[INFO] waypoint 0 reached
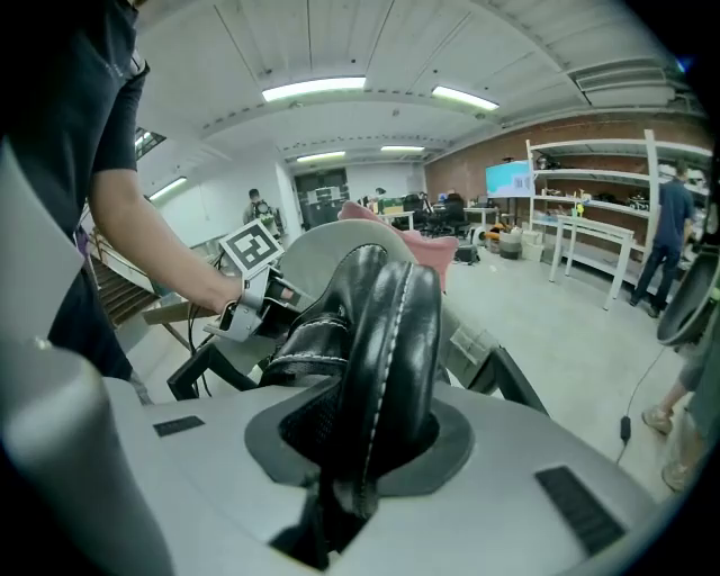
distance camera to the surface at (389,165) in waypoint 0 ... 5.2 meters.
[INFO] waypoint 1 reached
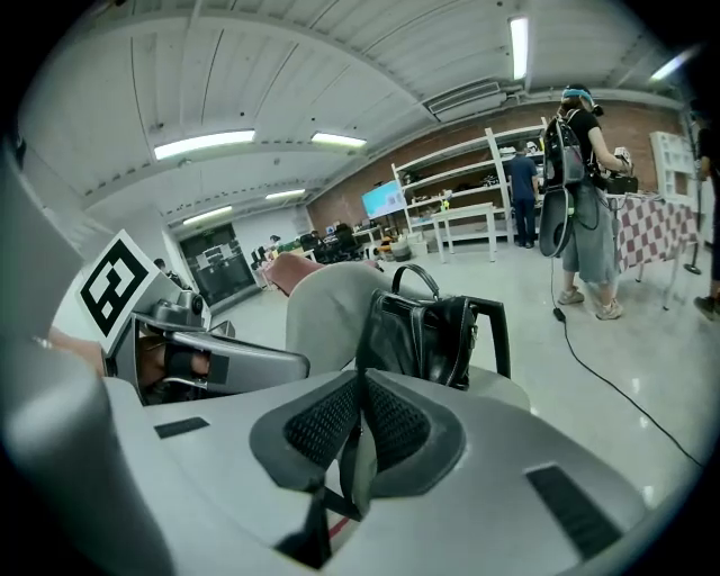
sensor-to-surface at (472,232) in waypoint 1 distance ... 3.0 meters.
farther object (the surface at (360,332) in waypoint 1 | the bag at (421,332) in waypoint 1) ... The surface at (360,332) in waypoint 1.
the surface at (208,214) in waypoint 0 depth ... 3.1 meters.
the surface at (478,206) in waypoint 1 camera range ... 2.0 meters.
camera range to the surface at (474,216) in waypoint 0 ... 3.8 meters.
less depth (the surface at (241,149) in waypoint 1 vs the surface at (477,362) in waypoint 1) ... The surface at (477,362) in waypoint 1.
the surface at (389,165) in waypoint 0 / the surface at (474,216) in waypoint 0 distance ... 3.5 meters.
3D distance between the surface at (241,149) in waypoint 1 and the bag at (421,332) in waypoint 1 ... 3.5 meters.
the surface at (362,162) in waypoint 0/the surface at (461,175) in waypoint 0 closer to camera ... The surface at (461,175) in waypoint 0.
